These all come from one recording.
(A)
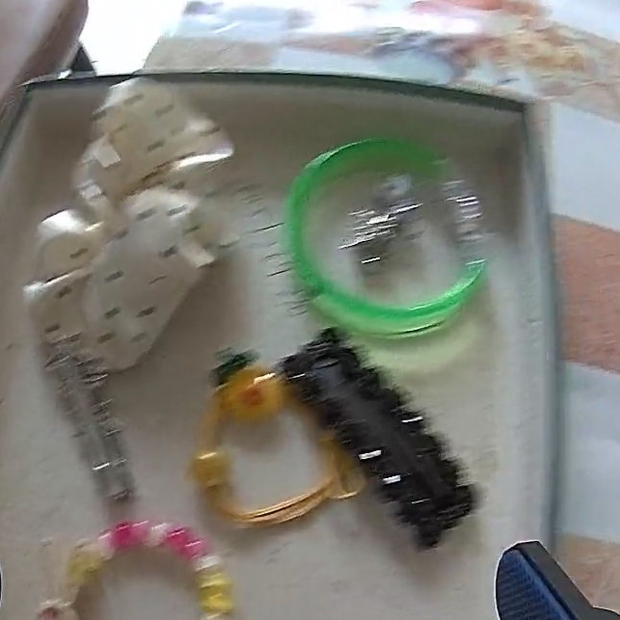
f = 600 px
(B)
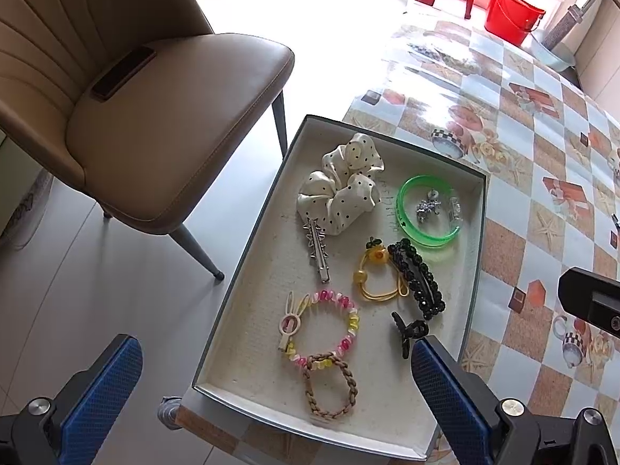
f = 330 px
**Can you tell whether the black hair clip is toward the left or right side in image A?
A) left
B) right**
B

